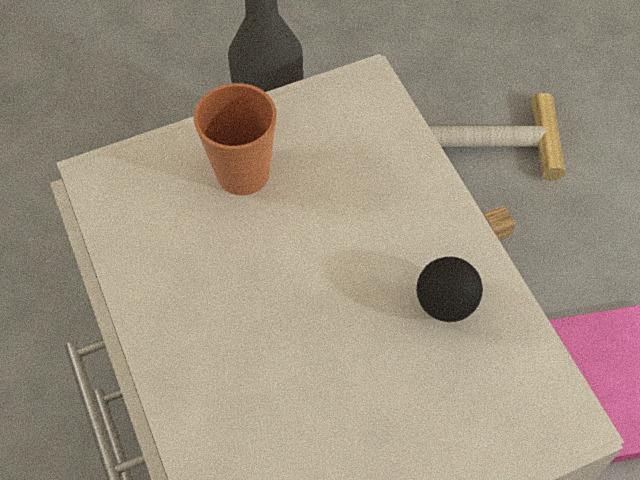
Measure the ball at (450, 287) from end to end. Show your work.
True size ≈ 5.0 cm
Opposite edges: (426, 312), (472, 266)
Size in pixels = √((472 − 426)² + (312 − 266)²) = 65 px
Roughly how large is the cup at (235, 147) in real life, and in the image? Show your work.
True size ≈ 9.6 cm
Opposite edges: (235, 83), (235, 194)
Size in pixels = 194 − 83 = 111 px
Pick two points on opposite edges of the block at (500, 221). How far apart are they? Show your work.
True size ≈ 3.5 cm
Opposite edges: (493, 209), (509, 235)
Size in pixels = √((509 − 493)² + (235 − 209)²) = 31 px
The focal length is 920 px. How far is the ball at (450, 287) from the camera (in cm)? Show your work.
Distance = focal length × true size ÷ size in pixels = 920 × 5.0 ÷ 65 = 70.8 cm
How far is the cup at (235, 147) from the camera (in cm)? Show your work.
Distance = focal length × true size ÷ size in pixels = 920 × 9.6 ÷ 111 = 79.6 cm
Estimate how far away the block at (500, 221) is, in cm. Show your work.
Distance = focal length × true size ÷ size in pixels = 920 × 3.5 ÷ 31 = 103.9 cm
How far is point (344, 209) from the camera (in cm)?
79.6
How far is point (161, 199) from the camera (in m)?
0.802
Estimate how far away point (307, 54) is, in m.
1.183
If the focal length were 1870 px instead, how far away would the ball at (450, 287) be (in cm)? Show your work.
Distance = focal length × true size ÷ size in pixels = 1870 × 5.0 ÷ 65 = 143.8 cm
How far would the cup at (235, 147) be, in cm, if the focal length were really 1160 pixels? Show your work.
Distance = focal length × true size ÷ size in pixels = 1160 × 9.6 ÷ 111 = 100.3 cm
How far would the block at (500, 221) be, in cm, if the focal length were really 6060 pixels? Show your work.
Distance = focal length × true size ÷ size in pixels = 6060 × 3.5 ÷ 31 = 684.2 cm
